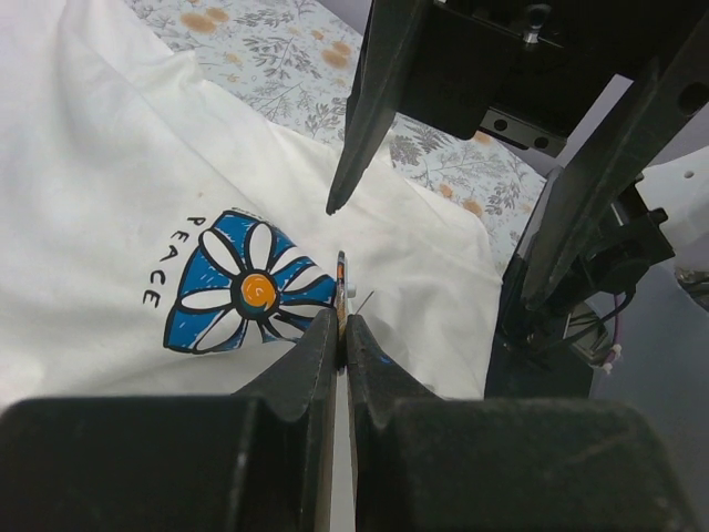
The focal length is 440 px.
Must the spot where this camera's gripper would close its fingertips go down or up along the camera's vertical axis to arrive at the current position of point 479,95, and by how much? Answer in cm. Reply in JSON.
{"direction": "up", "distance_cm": 9.2}

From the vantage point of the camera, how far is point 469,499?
2.9cm

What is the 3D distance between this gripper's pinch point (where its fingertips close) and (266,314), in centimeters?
4.5

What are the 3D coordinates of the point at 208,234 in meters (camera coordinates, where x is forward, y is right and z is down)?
(0.196, -0.062, -0.016)

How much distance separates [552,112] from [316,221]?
257 mm

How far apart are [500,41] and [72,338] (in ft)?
0.934

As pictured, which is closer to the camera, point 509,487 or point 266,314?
point 509,487

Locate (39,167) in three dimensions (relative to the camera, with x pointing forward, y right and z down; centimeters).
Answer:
(32.6, -23.3, -7.7)

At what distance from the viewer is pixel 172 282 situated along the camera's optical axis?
19.6cm

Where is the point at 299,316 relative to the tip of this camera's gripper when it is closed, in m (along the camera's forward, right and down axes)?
(0.030, -0.018, 0.001)

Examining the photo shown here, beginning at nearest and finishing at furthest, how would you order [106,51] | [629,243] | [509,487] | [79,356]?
1. [509,487]
2. [79,356]
3. [629,243]
4. [106,51]

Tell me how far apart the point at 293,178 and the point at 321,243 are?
77 millimetres

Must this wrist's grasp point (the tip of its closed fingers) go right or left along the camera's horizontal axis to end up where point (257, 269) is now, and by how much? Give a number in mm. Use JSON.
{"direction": "left", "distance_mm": 36}

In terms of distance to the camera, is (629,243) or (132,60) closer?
(629,243)

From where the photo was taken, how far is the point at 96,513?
29 millimetres

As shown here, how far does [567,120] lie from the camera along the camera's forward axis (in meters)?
0.186

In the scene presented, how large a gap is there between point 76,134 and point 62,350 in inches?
7.49

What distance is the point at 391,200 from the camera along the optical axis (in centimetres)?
45.6

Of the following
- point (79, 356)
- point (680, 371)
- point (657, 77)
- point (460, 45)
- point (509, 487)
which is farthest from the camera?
point (680, 371)

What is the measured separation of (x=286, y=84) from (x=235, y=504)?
21.65 inches

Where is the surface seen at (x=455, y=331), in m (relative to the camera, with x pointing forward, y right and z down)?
(0.401, 0.102, 0.057)

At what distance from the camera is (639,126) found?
0.443 ft

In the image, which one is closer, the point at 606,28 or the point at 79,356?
the point at 606,28

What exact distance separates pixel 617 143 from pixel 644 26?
0.153 ft

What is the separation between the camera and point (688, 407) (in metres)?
0.492

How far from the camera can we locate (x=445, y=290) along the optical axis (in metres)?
0.423

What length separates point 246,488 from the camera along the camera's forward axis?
1.17 inches
